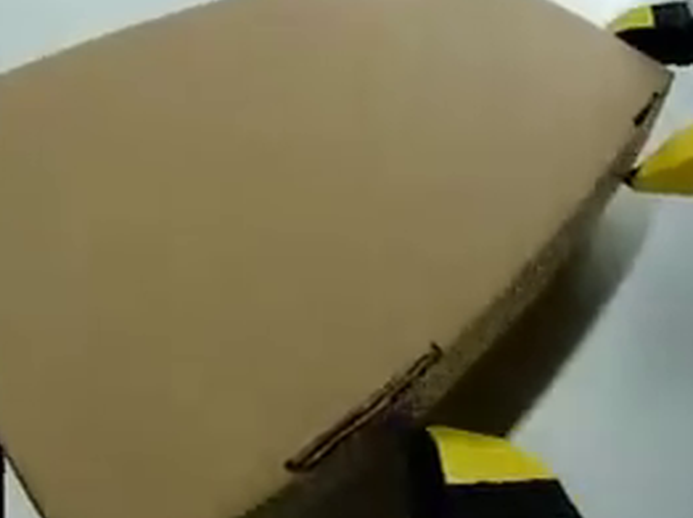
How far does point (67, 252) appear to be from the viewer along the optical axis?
0.113 metres

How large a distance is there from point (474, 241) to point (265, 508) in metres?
0.079

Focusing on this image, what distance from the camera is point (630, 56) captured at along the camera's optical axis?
0.234 meters

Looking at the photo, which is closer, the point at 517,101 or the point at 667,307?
the point at 517,101

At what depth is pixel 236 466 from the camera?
9.2 cm

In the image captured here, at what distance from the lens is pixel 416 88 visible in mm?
178

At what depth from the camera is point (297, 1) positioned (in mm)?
205

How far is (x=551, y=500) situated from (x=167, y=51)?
0.542 ft

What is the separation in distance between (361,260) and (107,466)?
0.069 m

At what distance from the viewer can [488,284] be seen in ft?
0.428

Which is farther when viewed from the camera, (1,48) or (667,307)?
(1,48)

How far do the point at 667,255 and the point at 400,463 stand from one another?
0.684 feet

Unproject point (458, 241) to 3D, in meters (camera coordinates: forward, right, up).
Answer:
(0.137, 0.028, 0.004)

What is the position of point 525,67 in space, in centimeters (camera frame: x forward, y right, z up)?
(20.3, 7.3, 7.1)

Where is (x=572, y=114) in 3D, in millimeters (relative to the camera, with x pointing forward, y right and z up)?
(188, 84, 48)

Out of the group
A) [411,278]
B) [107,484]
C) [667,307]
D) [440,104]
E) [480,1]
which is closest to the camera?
[107,484]

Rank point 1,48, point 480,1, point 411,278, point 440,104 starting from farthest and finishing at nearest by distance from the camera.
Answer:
1. point 1,48
2. point 480,1
3. point 440,104
4. point 411,278

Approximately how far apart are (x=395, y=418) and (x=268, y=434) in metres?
0.036

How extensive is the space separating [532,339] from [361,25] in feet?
0.490

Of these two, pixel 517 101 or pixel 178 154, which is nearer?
pixel 178 154

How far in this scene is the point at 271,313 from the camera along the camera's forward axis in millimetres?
114

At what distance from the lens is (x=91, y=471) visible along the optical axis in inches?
3.37

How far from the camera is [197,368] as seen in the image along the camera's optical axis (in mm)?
102
